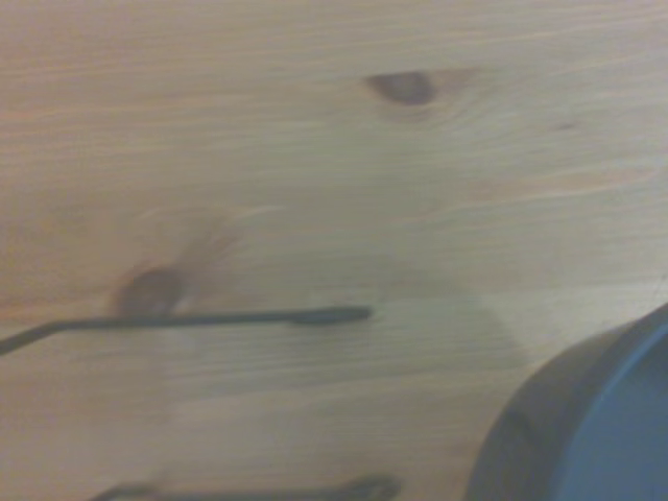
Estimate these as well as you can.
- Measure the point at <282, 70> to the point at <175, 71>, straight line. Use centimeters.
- Roughly 4.0 cm.
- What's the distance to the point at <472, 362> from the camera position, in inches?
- Maybe 9.2 in.
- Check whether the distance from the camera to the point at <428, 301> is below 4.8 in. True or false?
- False
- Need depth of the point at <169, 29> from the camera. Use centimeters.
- The point at <169, 29> sits about 24.4 cm away.
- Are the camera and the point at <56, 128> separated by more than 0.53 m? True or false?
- False
